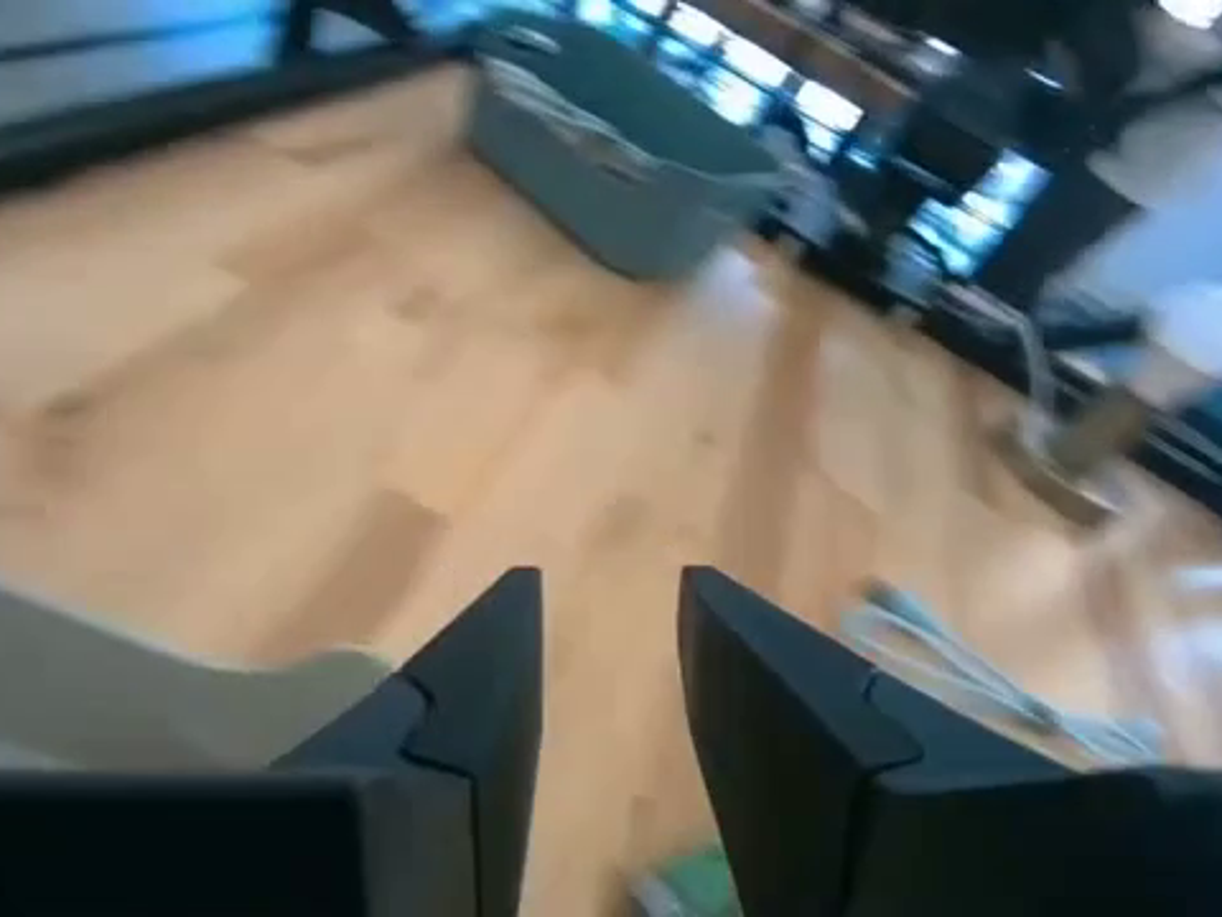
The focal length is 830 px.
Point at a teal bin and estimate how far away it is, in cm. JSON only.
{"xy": [650, 177], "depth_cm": 46.3}
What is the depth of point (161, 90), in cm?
41.0
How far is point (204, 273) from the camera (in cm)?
34.7
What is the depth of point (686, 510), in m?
0.37
